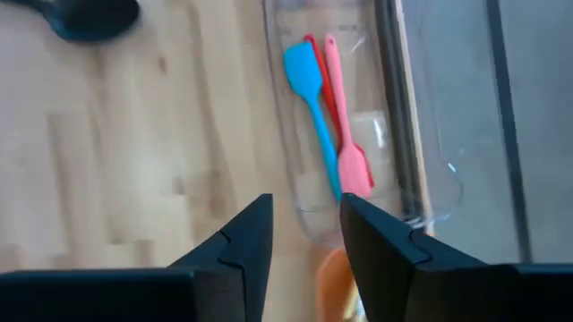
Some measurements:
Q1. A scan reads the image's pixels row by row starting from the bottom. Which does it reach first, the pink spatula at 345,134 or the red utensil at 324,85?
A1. The pink spatula.

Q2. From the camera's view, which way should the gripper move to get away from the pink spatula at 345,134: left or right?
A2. Left.

